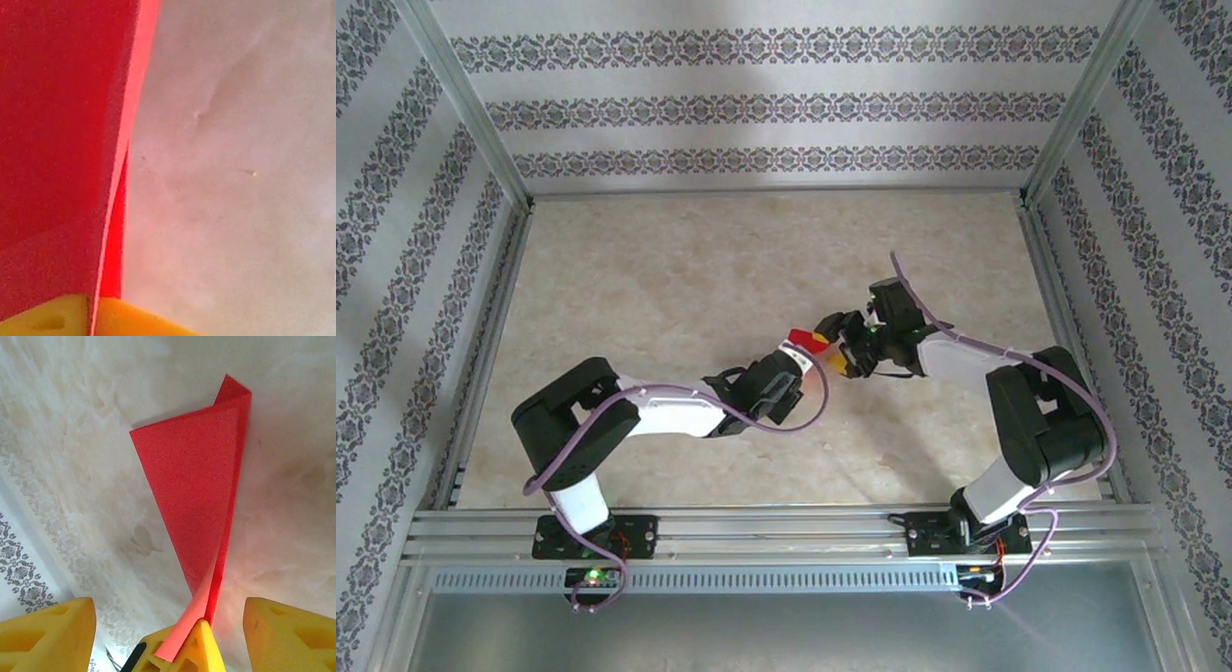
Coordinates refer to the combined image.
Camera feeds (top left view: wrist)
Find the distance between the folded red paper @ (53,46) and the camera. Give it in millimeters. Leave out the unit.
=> 124
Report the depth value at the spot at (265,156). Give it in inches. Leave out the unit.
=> 4.7
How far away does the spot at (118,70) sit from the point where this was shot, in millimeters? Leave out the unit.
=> 121
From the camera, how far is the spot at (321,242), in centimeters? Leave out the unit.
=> 11.4
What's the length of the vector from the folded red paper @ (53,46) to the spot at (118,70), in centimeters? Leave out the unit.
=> 1.8
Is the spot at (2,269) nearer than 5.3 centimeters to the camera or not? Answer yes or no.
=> No.
